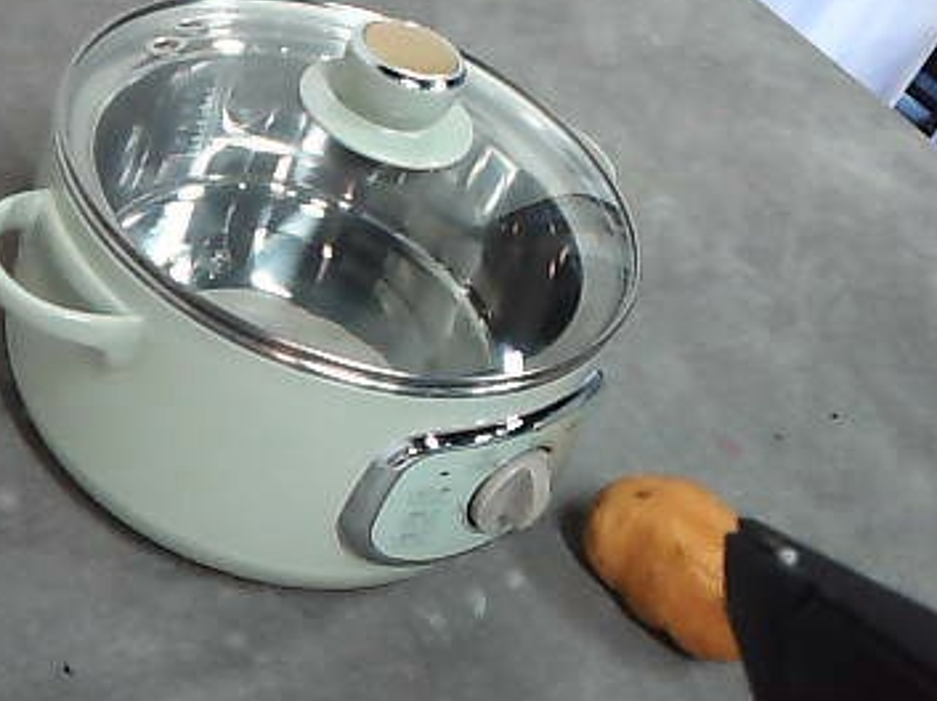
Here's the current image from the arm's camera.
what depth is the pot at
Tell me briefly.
Around 584 mm.
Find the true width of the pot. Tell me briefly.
216 mm, roughly.
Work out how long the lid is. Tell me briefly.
I make the lid about 234 mm.
